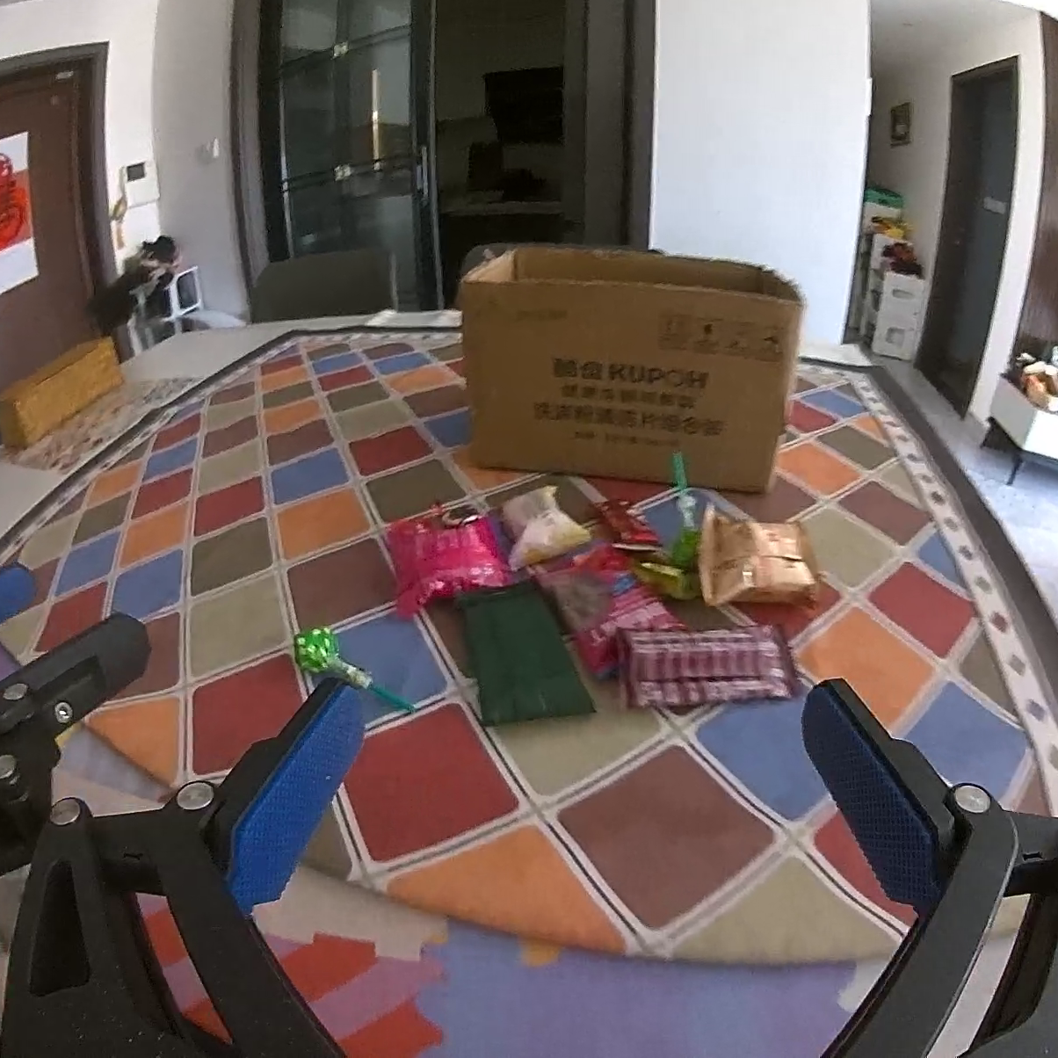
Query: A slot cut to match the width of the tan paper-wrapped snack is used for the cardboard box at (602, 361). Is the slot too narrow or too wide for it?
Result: too narrow
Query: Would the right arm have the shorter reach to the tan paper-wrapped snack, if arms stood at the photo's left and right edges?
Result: yes
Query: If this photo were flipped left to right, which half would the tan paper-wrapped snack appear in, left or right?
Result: left
